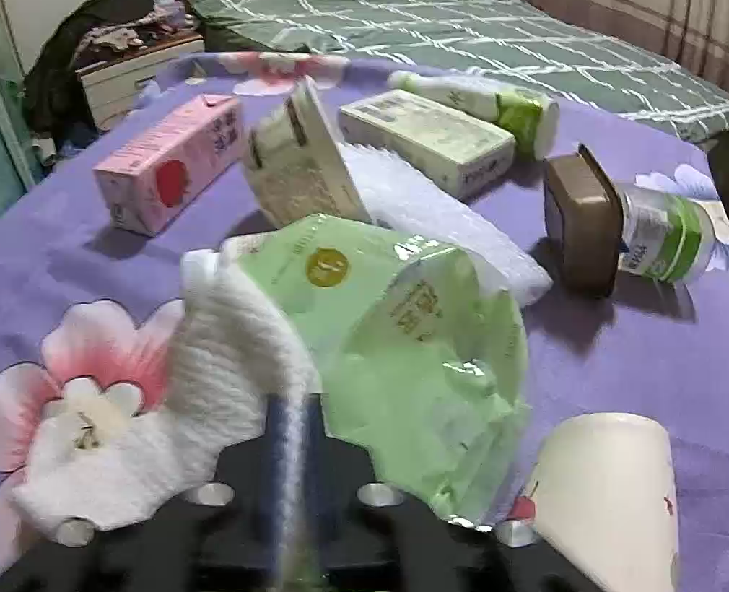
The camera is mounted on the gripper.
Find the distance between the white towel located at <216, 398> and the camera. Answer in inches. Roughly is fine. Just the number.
5
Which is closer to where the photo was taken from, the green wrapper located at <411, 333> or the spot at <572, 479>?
spot at <572, 479>
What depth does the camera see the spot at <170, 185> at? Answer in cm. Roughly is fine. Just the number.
25
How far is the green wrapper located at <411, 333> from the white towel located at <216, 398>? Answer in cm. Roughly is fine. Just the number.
7
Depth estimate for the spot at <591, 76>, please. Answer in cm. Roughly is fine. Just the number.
109
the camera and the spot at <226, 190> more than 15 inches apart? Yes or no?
No.
